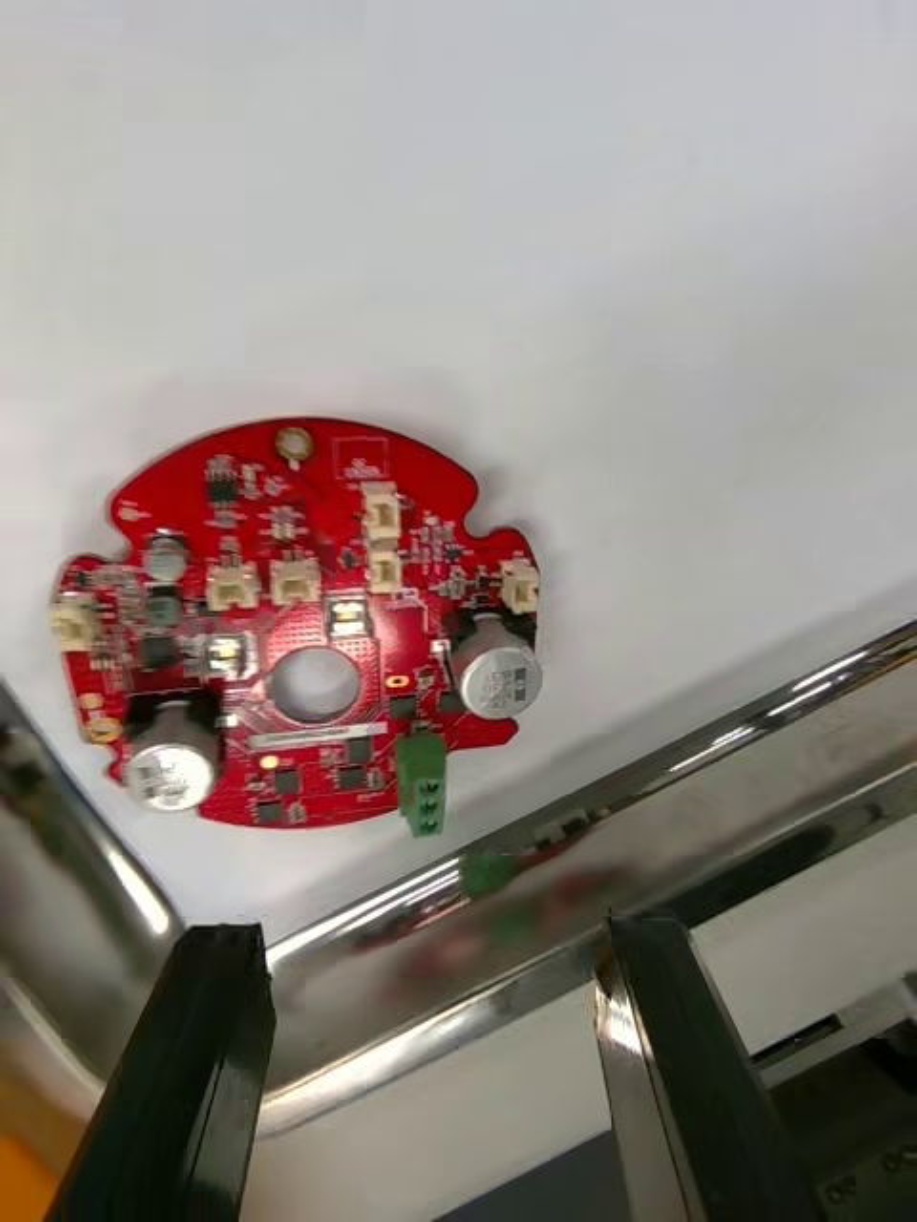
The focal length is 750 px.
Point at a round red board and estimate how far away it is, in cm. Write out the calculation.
Position in the image: (297, 629)
Edge pixels: (49, 611), (536, 636)
Size in pixels = sqrt((536 - 49)**2 + (636 - 611)**2) = 488 px
Real size ~ 8.9 cm
Depth = focal length * real size / size in pixels = 750 * 8.9 / 488 = 13.7 cm
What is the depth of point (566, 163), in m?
0.140
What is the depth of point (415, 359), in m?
0.145
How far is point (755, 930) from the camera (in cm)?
20.4
